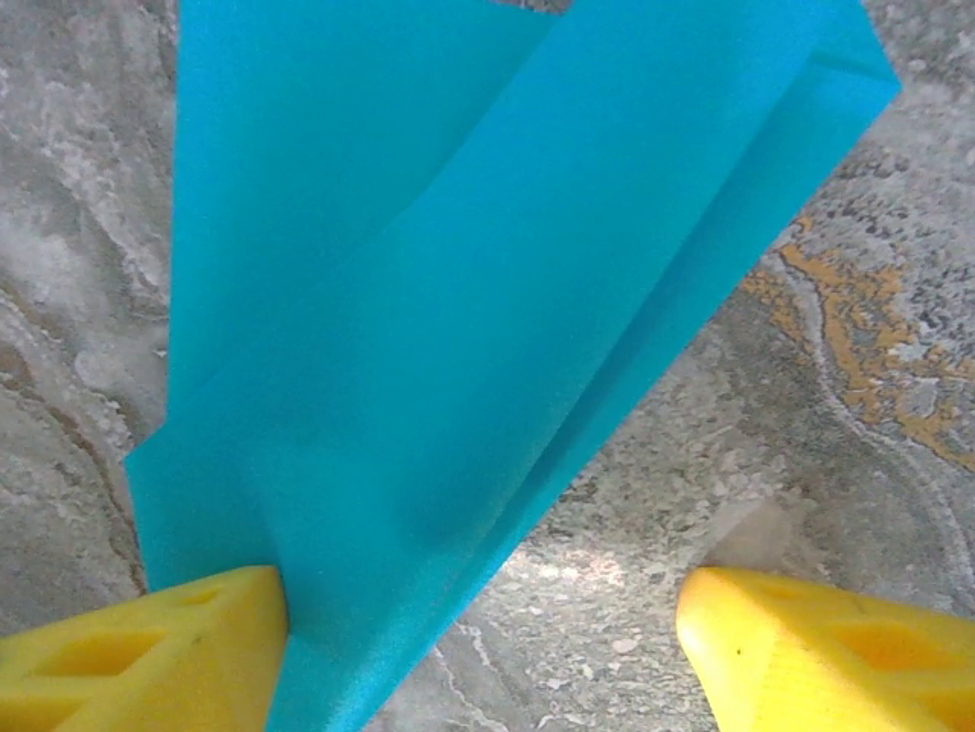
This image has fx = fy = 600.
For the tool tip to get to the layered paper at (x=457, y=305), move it 5mm to the left, 46mm up and 5mm forward.
